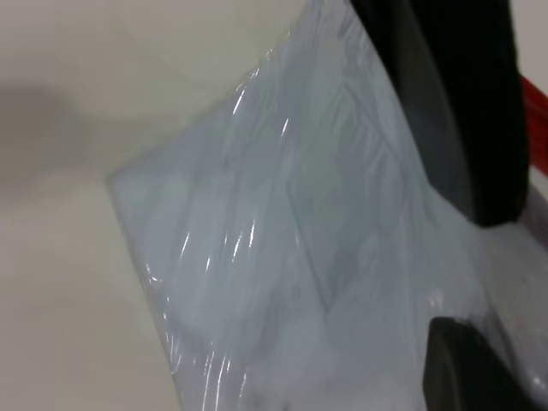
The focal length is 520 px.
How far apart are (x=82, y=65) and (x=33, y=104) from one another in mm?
52

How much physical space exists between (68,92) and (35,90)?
0.097ft

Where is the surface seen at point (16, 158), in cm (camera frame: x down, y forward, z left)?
(-3.8, 39.1, 18.8)

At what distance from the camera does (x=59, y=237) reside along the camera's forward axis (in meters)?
0.35

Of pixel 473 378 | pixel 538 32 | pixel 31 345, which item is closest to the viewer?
pixel 473 378

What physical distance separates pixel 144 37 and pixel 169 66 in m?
0.05

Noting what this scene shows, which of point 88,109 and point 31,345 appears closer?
point 31,345

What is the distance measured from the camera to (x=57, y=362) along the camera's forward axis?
0.977 ft

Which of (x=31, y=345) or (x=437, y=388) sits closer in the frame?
(x=437, y=388)

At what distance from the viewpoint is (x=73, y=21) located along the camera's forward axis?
469mm

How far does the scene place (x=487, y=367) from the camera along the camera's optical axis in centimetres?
10.2

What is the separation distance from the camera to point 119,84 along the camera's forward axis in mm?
422

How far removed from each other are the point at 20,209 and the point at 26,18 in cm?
21.6

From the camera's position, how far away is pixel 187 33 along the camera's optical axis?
44.3cm

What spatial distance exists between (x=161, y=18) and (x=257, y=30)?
0.09 metres

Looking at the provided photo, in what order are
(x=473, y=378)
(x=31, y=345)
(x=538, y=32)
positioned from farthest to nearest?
(x=538, y=32) > (x=31, y=345) > (x=473, y=378)

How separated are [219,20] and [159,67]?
6.9 centimetres

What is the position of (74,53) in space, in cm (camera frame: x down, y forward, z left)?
(-13.3, 44.7, 16.6)

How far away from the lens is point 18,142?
0.40 meters

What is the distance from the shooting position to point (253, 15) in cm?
44.7

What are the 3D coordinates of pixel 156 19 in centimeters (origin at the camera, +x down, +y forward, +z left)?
(-16.7, 45.8, 9.9)

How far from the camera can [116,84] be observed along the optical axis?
0.42 meters
